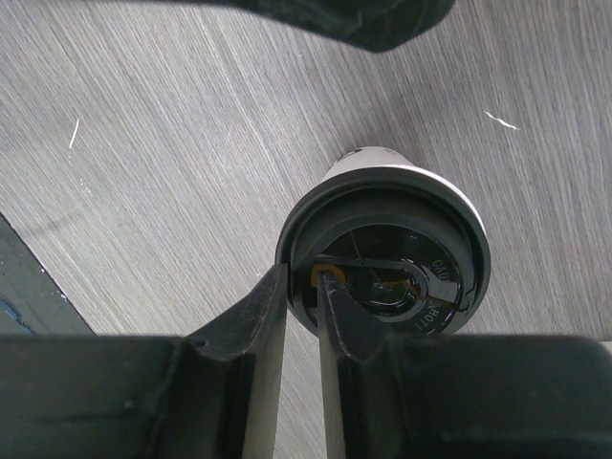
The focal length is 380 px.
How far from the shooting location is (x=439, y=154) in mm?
248

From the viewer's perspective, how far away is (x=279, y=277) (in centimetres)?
12.5

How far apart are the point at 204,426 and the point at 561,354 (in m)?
0.04

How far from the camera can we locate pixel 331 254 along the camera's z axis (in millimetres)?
142

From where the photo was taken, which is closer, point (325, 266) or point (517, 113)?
point (325, 266)

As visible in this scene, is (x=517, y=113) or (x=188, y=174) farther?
(x=188, y=174)

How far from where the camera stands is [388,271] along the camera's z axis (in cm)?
14.4

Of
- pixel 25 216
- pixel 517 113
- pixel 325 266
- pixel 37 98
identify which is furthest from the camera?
pixel 25 216

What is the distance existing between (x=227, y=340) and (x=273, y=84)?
0.20 metres

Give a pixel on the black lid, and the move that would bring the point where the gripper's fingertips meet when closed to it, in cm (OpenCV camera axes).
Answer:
(382, 258), offset (3.1, -0.7, -0.8)

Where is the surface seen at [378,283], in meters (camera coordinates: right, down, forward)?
(0.028, 0.021, 0.147)

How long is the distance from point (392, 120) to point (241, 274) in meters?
0.16

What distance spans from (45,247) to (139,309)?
9.2 centimetres

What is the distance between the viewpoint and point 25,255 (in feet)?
1.04

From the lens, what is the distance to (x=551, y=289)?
10.96 inches

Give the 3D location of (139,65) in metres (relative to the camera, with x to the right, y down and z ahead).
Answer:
(-0.111, -0.108, 0.244)

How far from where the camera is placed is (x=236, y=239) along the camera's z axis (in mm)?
289

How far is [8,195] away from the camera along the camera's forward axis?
0.29 meters
